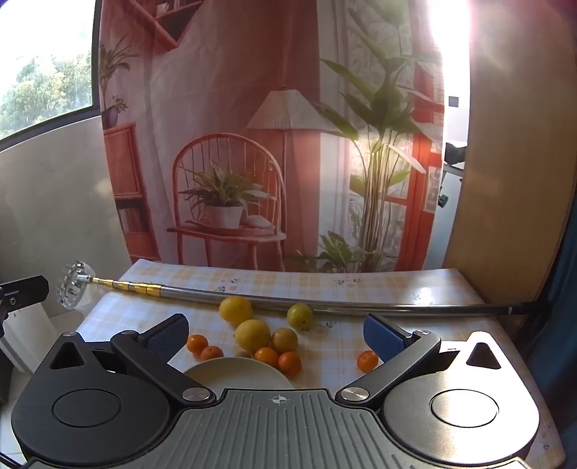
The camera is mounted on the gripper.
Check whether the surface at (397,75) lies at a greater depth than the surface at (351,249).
No.
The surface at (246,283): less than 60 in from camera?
Yes.
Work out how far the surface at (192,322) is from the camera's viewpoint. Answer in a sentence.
The picture puts the surface at (192,322) at a depth of 20.1 in.
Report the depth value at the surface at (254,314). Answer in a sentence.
In this image, the depth of the surface at (254,314) is roughly 20.9 in.
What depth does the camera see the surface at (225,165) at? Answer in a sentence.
The distance between the camera and the surface at (225,165) comes out to 33.2 in.
